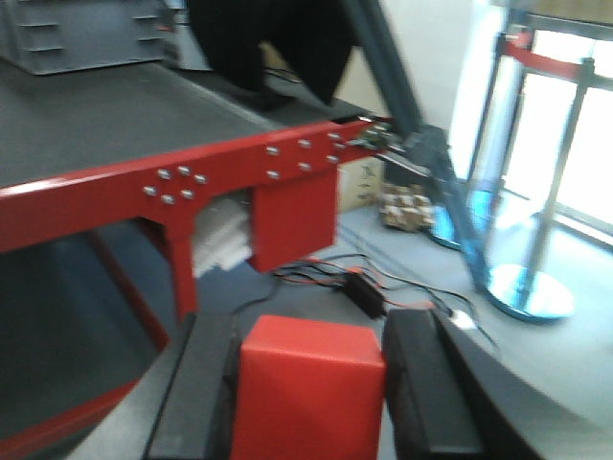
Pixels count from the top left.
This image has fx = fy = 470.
What distance separates the red table located at [97, 187] from the magnetic block located at [308, 393]? Use millimeters.
=> approx. 728 millimetres
Looking at this photo, what's the depth of the magnetic block located at [308, 393]? Use millimeters.
=> approx. 105 millimetres
depth from camera for the red table located at [97, 187]
Use millimeters.
=> approx. 749 millimetres
Estimate the camera's range to the spot at [356, 149]. Use millimeters.
=> approx. 1092 millimetres
Depth reading at the spot at [431, 436]? Use millimeters.
=> approx. 77 millimetres
